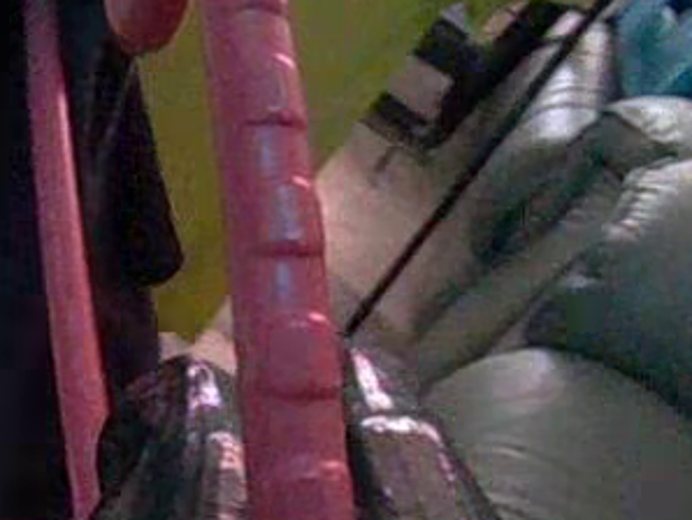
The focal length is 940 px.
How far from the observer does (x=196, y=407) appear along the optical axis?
0.234ft

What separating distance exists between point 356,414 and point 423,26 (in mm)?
739

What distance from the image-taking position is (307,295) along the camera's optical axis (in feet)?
0.214

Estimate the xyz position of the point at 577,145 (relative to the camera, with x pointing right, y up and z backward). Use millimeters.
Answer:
(242, 122, -1071)

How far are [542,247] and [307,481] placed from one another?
100.1 cm

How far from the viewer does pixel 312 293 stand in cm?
6.6

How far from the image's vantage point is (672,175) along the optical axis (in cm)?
85.9

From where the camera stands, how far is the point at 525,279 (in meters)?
1.031

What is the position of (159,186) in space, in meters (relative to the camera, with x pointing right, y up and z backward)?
(-0.032, 0.013, -0.160)

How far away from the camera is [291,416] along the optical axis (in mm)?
63

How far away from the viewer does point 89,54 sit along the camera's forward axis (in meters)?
0.143

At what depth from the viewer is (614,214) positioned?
2.720 ft

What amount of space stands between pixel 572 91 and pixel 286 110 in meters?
1.225

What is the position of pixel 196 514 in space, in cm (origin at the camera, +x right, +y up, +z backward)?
(-1.0, -1.7, -6.2)

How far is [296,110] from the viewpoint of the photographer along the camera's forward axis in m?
0.070
